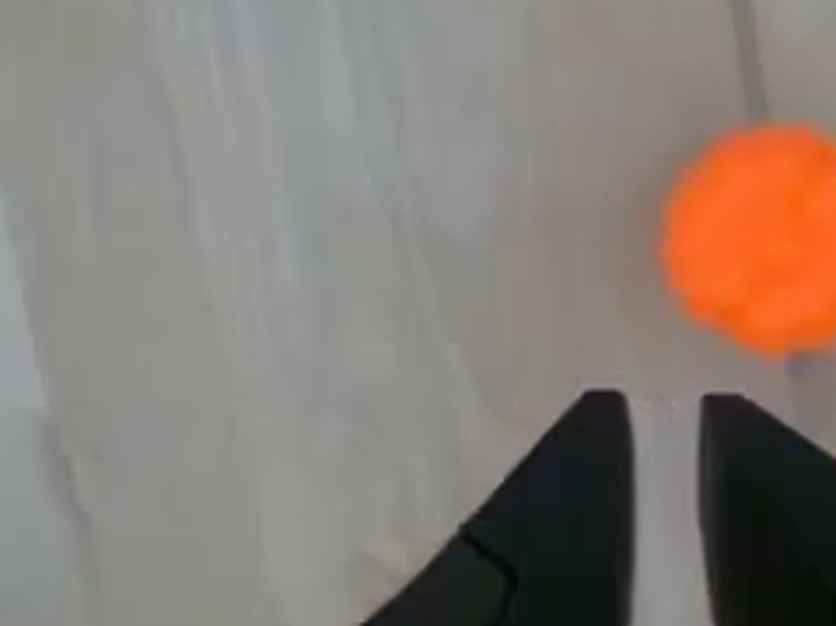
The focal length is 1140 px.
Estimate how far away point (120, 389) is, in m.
0.28
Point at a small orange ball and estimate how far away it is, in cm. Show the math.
Pixel: (781, 215)
Edge pixels: (726, 330), (832, 141)
Size in the image = √((832 - 726)² + (330 - 141)²) = 217 px
Actual size ≈ 4.7 cm
Depth = focal length × actual size / size in the image = 1140 × 4.7 / 217 = 24.7 cm
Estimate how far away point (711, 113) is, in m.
0.27
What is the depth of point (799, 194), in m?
0.24
